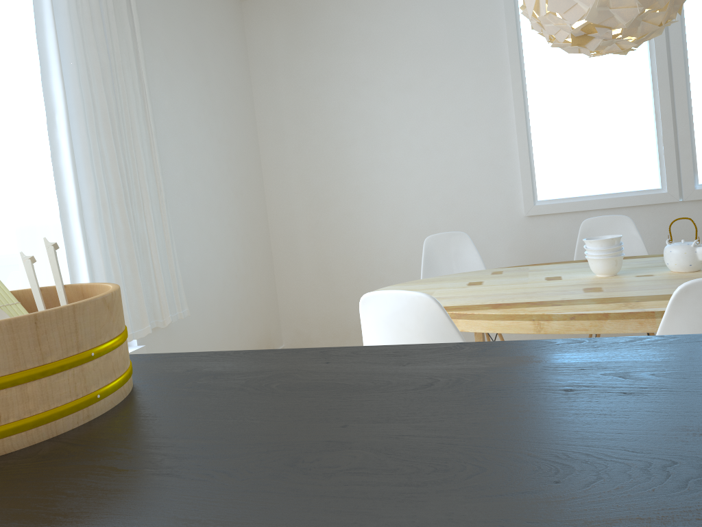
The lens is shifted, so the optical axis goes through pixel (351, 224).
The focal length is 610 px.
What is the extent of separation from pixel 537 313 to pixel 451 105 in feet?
8.12

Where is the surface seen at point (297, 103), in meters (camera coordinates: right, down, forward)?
(-0.39, -0.90, 4.49)

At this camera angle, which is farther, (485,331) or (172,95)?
(172,95)

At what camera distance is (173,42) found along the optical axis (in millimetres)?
3607

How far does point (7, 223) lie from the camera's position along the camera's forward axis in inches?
97.7

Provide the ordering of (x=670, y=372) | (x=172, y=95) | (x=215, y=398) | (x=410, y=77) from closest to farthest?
(x=670, y=372), (x=215, y=398), (x=172, y=95), (x=410, y=77)

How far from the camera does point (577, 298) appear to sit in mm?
2118

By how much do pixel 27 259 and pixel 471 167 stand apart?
347 centimetres

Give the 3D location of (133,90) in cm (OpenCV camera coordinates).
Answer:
(-111, -68, 308)

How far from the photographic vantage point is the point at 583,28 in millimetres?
2154

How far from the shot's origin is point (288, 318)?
183 inches

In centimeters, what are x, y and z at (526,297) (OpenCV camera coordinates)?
(64, 27, 223)

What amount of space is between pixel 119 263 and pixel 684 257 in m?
2.40

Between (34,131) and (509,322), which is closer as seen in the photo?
(509,322)

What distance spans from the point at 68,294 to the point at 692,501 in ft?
2.79

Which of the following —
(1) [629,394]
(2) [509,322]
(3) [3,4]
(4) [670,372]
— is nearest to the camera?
(1) [629,394]

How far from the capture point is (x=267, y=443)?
22.7 inches

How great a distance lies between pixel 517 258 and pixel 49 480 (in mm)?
3839

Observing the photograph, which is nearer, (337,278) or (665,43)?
(665,43)

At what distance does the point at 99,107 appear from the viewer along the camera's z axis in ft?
9.22

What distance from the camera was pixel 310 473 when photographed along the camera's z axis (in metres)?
0.50

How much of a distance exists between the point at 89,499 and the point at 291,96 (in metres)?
4.17

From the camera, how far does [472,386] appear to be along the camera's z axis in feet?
2.20
